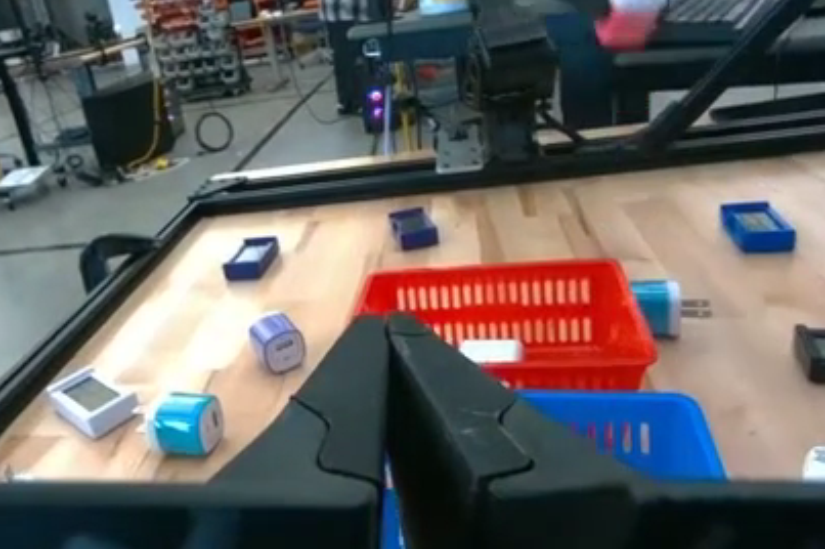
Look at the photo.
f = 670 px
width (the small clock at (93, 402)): 1.3 in
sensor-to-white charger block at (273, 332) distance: 17.5 in
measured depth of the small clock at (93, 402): 16.8 in
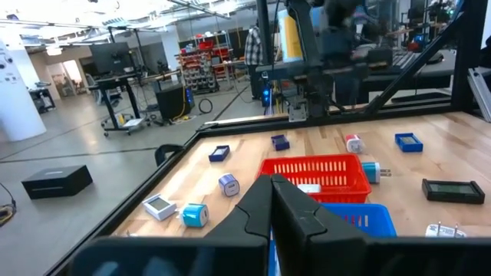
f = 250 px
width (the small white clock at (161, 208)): 1.3 in
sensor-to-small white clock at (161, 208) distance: 16.6 in
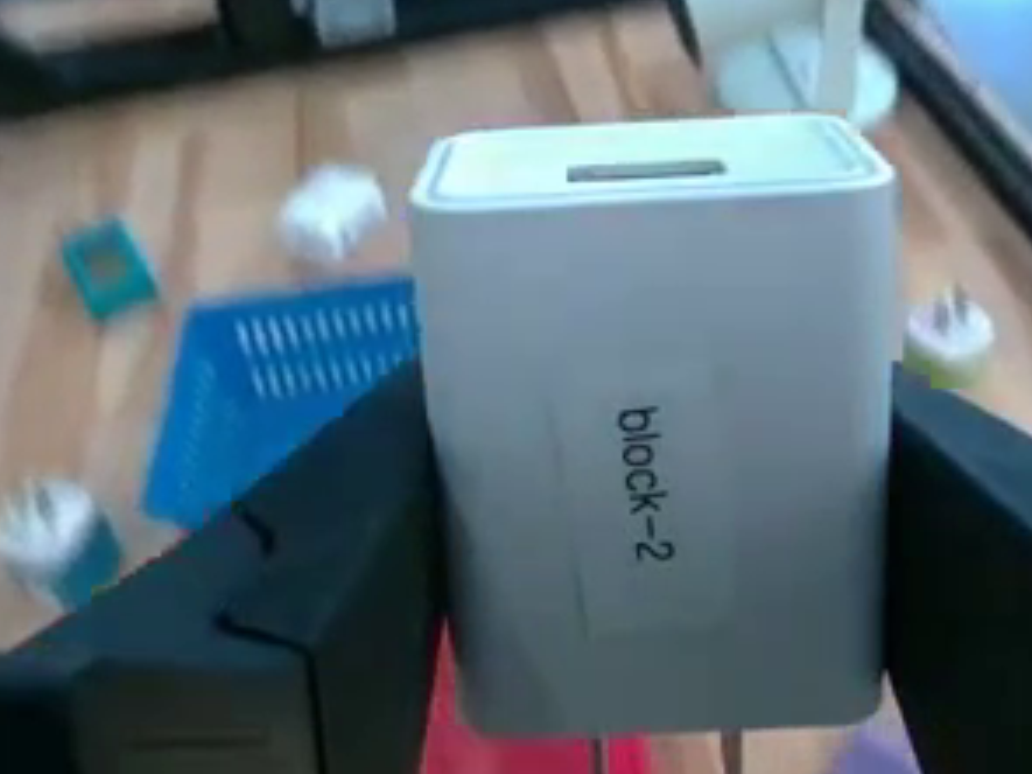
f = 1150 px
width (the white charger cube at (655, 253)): 1.4 in
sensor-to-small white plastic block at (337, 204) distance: 23.0 in
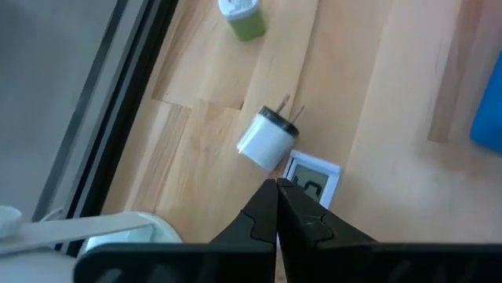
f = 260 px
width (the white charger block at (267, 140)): 1.2 in
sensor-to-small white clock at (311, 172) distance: 7.0 in
